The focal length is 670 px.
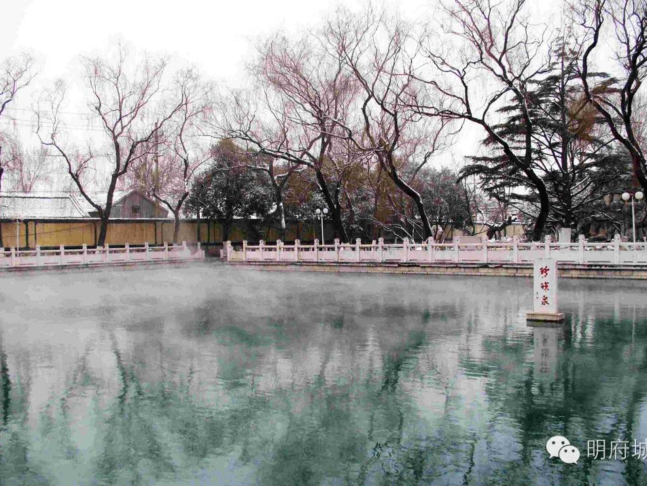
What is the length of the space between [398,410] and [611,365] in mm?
3643

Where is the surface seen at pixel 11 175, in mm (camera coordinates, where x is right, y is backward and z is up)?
(-18869, -40784, 4096)

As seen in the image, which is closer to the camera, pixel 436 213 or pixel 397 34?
pixel 397 34

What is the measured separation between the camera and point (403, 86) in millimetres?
28171

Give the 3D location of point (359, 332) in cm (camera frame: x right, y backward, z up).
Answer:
(65, -1197, -159)

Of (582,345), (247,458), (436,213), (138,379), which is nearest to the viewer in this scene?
(247,458)

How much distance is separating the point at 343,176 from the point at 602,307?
19205mm

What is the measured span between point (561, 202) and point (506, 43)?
402 inches

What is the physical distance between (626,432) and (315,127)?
25.6 meters

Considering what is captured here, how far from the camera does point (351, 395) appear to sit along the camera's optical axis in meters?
7.42

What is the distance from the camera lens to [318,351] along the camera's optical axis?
33.1 ft

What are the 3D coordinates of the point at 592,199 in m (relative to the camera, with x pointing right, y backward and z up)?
(13.16, -32.75, 2.14)

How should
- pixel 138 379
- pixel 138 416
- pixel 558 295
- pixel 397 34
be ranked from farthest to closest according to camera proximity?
1. pixel 397 34
2. pixel 558 295
3. pixel 138 379
4. pixel 138 416

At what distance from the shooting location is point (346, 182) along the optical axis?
117ft

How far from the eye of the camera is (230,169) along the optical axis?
3537 centimetres

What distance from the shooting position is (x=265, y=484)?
4932 mm

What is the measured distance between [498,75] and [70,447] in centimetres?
2331

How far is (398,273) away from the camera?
2828 centimetres

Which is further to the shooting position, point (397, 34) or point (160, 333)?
point (397, 34)

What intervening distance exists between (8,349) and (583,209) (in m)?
29.1

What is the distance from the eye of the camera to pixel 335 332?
1201cm

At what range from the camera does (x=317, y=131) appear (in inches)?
1203
